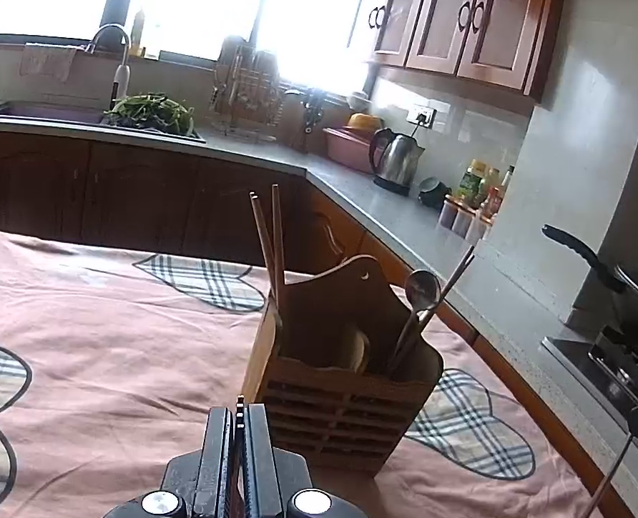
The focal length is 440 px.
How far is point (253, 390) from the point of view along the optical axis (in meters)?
0.332

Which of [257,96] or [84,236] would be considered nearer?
[84,236]

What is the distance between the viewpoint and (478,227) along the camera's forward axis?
125.7cm

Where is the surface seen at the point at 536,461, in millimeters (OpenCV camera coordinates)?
(292, 244, 476)

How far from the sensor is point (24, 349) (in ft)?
1.174

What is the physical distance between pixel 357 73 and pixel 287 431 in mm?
2162

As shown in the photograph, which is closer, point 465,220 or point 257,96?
point 465,220

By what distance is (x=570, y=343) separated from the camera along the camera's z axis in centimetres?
75.5

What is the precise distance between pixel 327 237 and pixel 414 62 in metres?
0.738

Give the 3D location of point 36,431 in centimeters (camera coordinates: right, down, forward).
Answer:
(-22.1, 13.7, 28.0)

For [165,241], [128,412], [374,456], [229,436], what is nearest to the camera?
[229,436]

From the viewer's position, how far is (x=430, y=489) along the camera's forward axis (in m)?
0.389

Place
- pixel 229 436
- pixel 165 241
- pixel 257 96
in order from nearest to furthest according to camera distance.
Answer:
pixel 229 436 < pixel 165 241 < pixel 257 96

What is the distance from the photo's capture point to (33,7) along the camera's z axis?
146.7cm

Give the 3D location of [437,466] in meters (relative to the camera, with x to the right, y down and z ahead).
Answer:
(0.135, 0.214, 0.423)

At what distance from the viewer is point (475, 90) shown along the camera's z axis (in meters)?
1.344

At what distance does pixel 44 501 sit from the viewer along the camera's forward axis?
0.230 metres

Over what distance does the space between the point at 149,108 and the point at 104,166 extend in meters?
0.341

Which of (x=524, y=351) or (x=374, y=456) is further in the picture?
(x=524, y=351)

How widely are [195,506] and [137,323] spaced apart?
1.452 ft

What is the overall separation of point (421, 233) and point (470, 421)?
70.8 cm

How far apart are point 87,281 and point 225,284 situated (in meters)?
0.203

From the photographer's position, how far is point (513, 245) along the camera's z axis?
1.088 m
